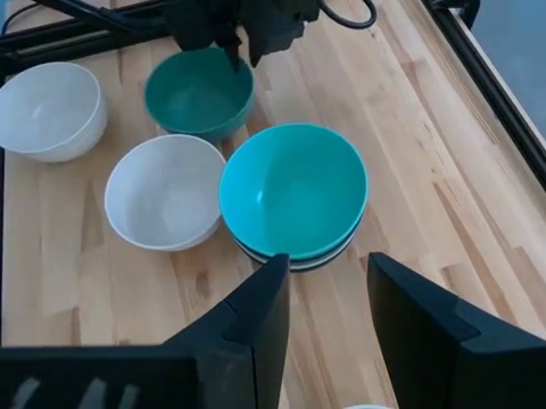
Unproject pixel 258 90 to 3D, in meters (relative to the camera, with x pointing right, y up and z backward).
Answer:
(-0.022, 0.183, -0.597)

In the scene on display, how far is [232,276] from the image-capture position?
0.479 metres

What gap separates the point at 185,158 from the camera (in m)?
0.499

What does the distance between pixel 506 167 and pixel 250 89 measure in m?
0.376

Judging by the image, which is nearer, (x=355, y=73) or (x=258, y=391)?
(x=258, y=391)

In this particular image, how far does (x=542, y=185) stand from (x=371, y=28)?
0.373 metres

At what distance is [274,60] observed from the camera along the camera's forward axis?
2.036ft

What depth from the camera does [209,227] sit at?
0.447 meters

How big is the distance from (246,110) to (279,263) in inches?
16.87

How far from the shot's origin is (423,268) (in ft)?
1.506

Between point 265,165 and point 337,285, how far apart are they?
7.01 inches

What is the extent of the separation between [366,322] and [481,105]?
1.232 ft

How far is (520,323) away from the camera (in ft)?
1.383

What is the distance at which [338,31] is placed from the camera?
2.085 feet

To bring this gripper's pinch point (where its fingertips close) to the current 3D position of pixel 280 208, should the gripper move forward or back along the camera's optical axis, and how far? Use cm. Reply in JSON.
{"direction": "forward", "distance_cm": 30.6}

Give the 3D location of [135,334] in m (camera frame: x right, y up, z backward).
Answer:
(-0.166, -0.159, -0.462)

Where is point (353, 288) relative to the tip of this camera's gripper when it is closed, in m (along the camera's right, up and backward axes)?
(0.083, -0.085, -0.350)

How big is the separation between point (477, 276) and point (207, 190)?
1.202 feet

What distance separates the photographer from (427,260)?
46.3 centimetres

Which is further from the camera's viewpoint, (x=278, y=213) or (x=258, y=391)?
(x=278, y=213)

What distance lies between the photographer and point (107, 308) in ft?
1.568

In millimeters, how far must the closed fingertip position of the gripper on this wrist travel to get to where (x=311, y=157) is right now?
301

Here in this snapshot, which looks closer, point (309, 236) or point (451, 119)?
point (309, 236)

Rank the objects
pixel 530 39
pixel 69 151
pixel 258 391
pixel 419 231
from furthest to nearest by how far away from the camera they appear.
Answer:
pixel 530 39, pixel 69 151, pixel 419 231, pixel 258 391

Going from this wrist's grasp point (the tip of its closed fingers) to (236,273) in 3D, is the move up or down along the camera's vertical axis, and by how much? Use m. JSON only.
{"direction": "down", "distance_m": 0.069}

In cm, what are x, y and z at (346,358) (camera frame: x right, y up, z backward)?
(8.6, -18.0, -42.7)

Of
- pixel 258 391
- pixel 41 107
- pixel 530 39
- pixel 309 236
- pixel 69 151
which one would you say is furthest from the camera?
pixel 530 39
